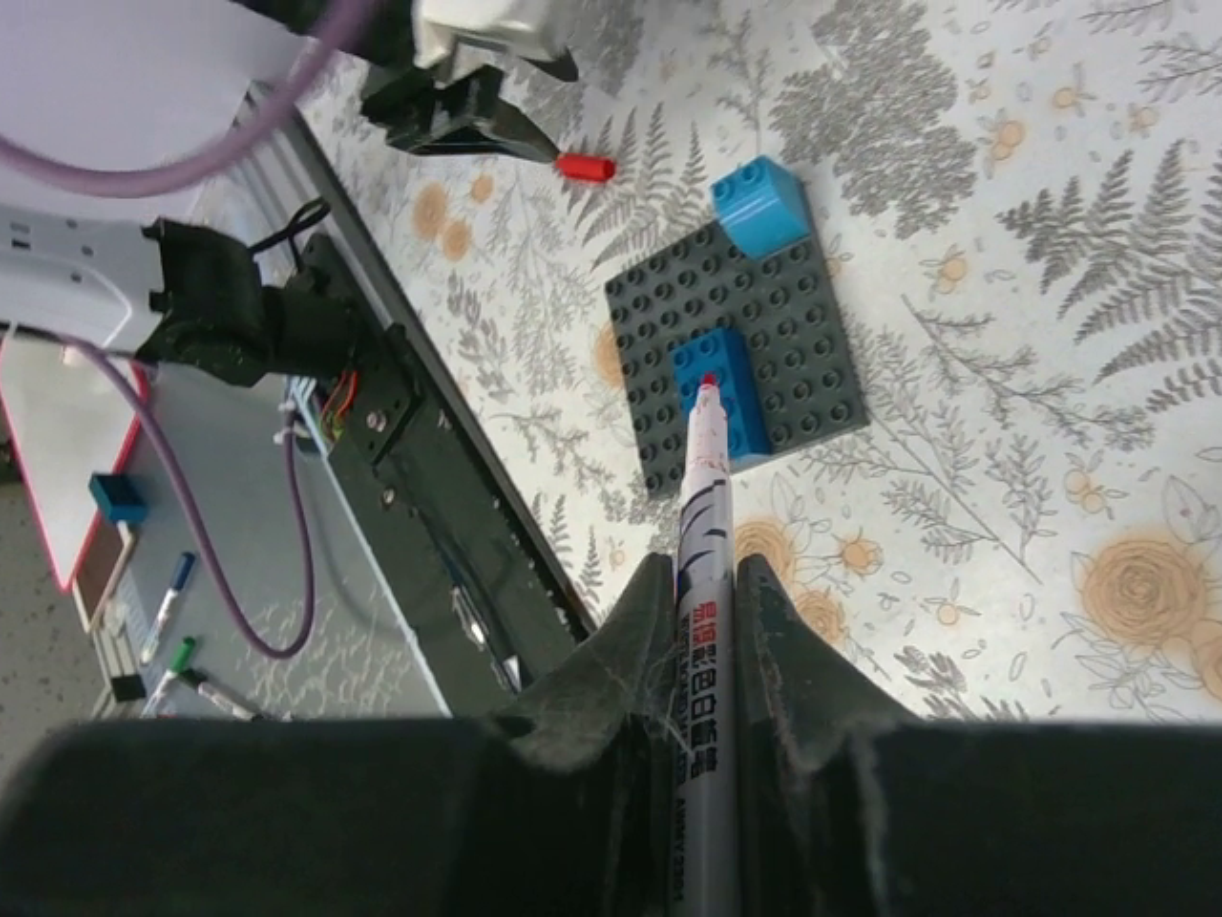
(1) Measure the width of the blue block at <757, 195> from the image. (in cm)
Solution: 4.2
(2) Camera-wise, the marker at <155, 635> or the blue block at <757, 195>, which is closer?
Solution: blue block
